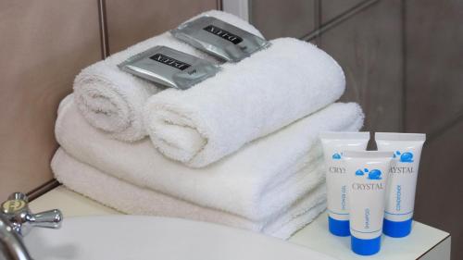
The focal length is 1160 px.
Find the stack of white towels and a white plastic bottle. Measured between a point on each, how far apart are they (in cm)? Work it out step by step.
Stack of white towels: pixel (207, 136), depth ≈ 120.6 cm
White plastic bottle: pixel (339, 176), depth ≈ 122.9 cm
Gap across the image ≈ 14.5 cm
Depth gap = 122.9 - 120.6 = 2.3 cm
Distance = √(gap across the image² + depth gap²) = √(14.5² + 2.3²) = 14.7 cm
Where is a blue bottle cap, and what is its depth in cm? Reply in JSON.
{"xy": [396, 228], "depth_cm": 124.8}
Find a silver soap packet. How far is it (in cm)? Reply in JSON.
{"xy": [169, 68], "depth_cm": 128.9}
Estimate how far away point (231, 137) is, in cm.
122.1
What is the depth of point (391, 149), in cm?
123.3
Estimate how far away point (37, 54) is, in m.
1.33
